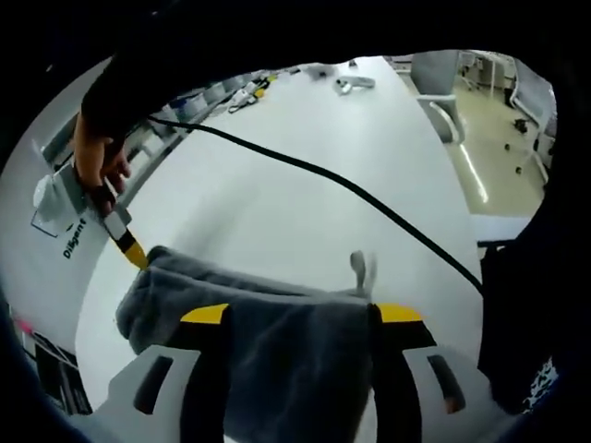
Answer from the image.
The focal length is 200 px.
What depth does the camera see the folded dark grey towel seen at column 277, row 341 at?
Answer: About 13.6 cm.
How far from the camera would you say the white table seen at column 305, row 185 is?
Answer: About 27.3 cm.
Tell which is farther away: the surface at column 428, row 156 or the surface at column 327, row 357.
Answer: The surface at column 428, row 156.
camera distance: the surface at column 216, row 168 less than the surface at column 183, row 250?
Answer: No.
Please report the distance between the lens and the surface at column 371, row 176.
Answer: About 23.8 cm.
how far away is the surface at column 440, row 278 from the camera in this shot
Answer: About 13.4 cm.
